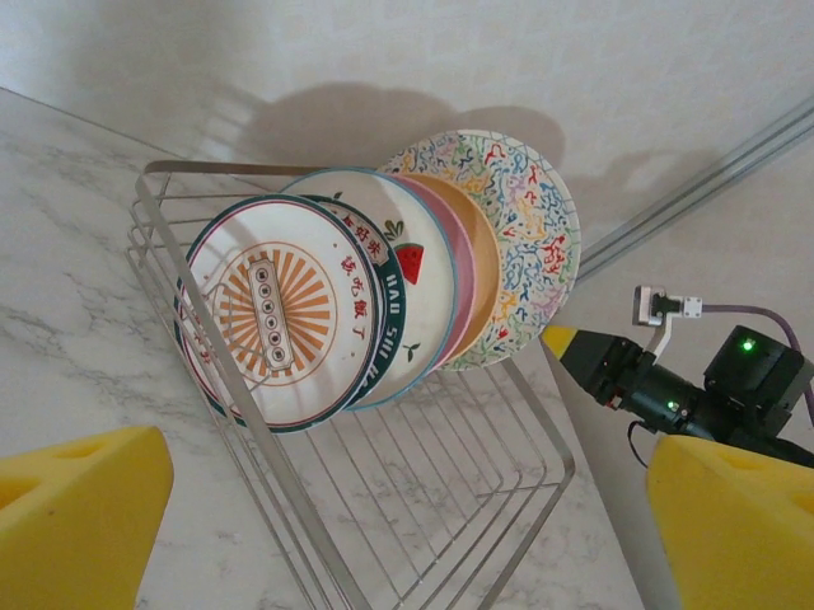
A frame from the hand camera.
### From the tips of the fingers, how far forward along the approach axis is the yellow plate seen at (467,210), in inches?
14.8 in

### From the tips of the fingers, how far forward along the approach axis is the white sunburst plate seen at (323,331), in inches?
9.7 in

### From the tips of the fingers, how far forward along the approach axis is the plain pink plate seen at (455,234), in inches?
12.8 in

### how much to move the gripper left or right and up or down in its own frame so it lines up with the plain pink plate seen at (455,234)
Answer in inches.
right by 1.4 in; down by 3.3 in

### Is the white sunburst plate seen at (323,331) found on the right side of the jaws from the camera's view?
no

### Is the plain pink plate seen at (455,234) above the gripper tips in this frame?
yes

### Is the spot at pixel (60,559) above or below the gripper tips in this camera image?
below

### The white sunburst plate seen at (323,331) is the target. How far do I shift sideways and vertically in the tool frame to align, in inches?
left by 2.6 in; down by 5.2 in

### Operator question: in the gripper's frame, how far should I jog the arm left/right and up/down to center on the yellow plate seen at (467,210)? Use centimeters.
right by 5.0 cm; down by 8.0 cm

